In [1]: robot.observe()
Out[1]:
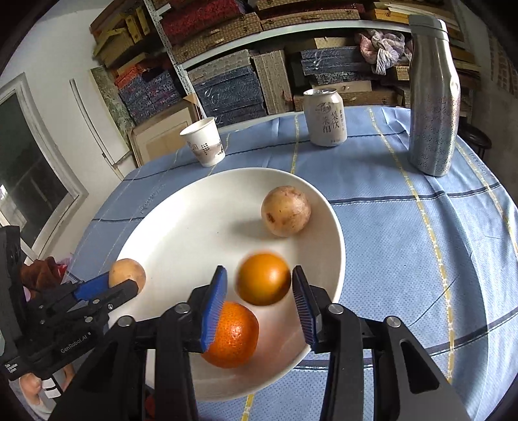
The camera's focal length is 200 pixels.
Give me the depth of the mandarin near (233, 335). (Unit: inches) 4.0 inches
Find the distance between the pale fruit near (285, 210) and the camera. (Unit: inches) 6.5 inches
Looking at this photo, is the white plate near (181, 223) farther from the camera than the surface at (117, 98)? nope
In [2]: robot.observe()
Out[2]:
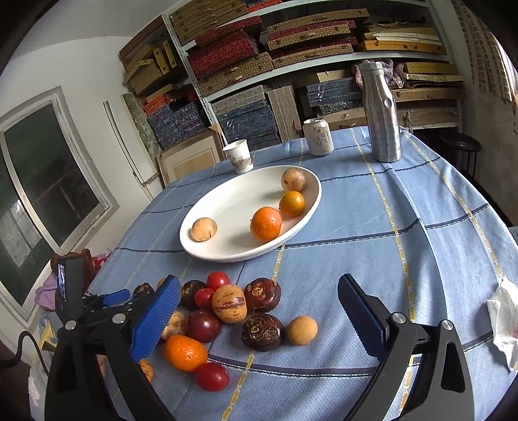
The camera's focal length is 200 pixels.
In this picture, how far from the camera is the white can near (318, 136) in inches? 17.0 inches
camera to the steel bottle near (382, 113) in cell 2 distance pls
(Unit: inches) 11.4 inches
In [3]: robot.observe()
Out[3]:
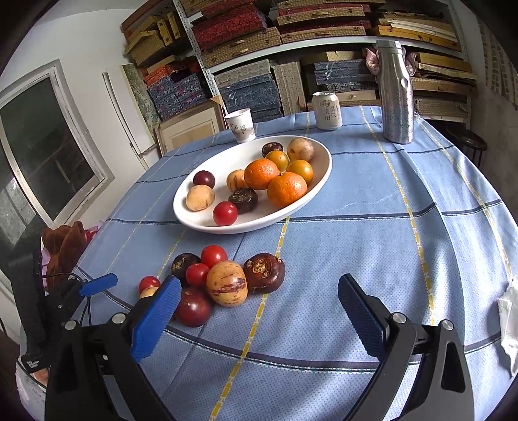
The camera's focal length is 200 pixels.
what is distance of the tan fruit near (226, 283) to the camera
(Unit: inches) 6.3 inches
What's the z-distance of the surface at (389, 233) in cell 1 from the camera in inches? 6.5 inches
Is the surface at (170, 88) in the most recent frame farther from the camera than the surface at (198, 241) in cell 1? yep
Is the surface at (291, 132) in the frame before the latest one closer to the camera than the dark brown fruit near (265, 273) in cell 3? nope
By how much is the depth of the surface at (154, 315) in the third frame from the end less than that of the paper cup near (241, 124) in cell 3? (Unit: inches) 11.9 inches
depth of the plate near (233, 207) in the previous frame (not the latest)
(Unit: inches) 15.7 inches
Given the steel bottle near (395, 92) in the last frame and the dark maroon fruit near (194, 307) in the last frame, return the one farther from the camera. the steel bottle
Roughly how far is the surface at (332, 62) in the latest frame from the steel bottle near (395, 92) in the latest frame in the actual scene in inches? 39.0 inches
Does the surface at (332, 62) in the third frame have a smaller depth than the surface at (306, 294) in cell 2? nope
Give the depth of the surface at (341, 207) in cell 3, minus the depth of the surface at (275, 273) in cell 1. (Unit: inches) 5.0 inches
